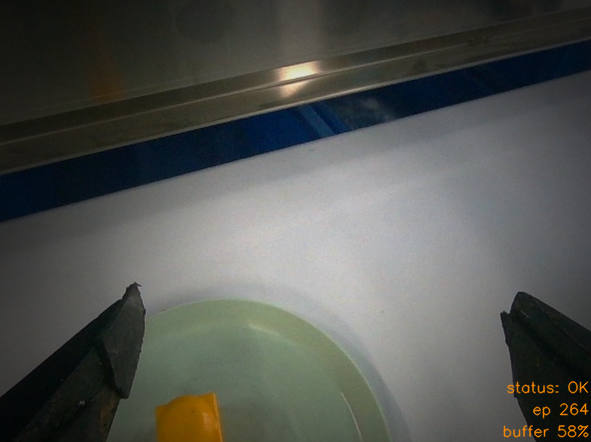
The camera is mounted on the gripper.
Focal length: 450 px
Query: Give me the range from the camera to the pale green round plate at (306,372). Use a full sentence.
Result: Relative to the camera, the pale green round plate at (306,372) sits at a depth of 267 mm.
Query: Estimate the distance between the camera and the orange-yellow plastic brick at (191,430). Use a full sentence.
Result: The orange-yellow plastic brick at (191,430) has a depth from the camera of 191 mm.
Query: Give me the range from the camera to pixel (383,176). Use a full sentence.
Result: Looking through the camera, pixel (383,176) is about 375 mm away.
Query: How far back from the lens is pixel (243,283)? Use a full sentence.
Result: The range from the camera to pixel (243,283) is 304 mm.
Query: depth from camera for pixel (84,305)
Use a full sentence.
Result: The z-distance from the camera to pixel (84,305) is 285 mm.
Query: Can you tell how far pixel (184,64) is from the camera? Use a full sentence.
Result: Seen from the camera, pixel (184,64) lies at a depth of 246 mm.
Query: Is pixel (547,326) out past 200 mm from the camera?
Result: No
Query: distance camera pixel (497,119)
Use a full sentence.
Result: Measured from the camera, pixel (497,119) is 433 mm away.
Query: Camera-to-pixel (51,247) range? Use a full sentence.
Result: Looking through the camera, pixel (51,247) is about 310 mm away.
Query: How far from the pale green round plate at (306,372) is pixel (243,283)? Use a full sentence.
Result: Taking depth into account, pixel (243,283) and the pale green round plate at (306,372) are 75 mm apart.
